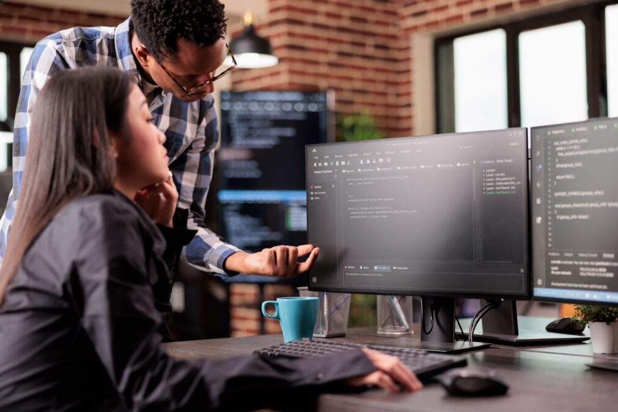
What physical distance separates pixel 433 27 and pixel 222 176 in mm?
1862

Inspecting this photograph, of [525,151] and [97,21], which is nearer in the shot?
[525,151]

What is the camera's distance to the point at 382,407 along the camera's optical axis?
103cm

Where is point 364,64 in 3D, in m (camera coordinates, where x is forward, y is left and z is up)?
(5.38, -0.39, 0.98)

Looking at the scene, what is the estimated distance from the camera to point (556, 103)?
15.9ft

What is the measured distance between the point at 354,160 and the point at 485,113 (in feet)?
12.3

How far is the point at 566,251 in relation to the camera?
139 centimetres

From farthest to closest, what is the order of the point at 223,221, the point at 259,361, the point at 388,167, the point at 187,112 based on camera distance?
the point at 223,221
the point at 187,112
the point at 388,167
the point at 259,361

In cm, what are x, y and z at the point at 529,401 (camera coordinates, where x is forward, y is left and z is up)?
(105, -30, -26)

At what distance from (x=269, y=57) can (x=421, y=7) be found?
5.69 feet

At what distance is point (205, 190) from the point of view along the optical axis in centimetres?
207

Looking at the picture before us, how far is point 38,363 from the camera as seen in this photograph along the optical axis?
3.47 ft

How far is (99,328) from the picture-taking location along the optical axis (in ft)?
3.29

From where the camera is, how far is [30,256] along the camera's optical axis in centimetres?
109

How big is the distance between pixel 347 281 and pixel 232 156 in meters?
3.02

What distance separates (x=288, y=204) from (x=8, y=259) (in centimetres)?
349

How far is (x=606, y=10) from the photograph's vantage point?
15.2ft

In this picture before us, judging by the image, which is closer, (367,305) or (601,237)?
(601,237)

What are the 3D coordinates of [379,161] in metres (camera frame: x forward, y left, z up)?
(1.63, -0.15, 0.09)

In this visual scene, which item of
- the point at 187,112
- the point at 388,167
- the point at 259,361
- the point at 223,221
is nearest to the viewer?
the point at 259,361

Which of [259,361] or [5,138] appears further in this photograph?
[5,138]

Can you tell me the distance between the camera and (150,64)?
5.79 ft

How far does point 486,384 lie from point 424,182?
585 mm
